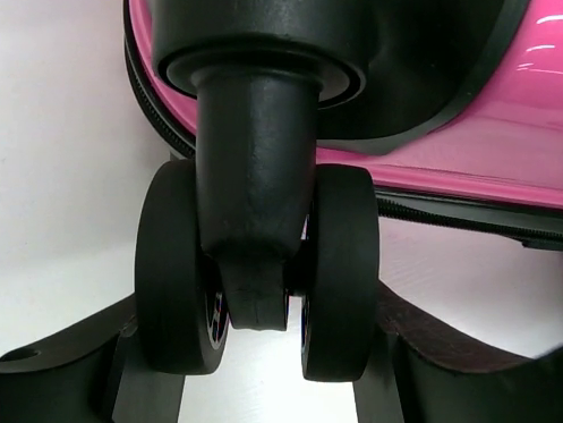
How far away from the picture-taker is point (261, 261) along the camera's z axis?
0.083 m

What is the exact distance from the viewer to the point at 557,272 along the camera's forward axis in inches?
13.30

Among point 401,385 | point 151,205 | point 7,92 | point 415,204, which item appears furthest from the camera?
point 7,92

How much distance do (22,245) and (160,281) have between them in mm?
224

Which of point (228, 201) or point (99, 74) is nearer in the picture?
point (228, 201)

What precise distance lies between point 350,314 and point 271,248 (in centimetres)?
2.4

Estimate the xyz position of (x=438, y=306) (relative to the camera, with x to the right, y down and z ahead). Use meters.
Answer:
(0.114, 0.069, 0.317)

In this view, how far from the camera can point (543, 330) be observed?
0.332m

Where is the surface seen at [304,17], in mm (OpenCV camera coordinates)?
(4, -31, 72)

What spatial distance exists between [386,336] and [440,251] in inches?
10.05

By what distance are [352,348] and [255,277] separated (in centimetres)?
2.6

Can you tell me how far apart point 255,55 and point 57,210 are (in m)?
0.243

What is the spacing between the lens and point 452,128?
134 millimetres

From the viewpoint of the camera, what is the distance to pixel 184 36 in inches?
2.86

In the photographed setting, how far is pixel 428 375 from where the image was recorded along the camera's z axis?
0.198 ft

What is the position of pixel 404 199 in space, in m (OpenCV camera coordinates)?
(0.051, -0.005, 0.184)

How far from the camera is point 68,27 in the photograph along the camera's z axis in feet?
0.931

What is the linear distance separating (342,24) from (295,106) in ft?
0.052

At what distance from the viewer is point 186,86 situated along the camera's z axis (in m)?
0.085

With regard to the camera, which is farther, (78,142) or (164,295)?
(78,142)

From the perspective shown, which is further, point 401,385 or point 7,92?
point 7,92

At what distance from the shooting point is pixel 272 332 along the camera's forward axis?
294mm

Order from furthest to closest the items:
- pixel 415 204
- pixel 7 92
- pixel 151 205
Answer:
pixel 7 92
pixel 415 204
pixel 151 205
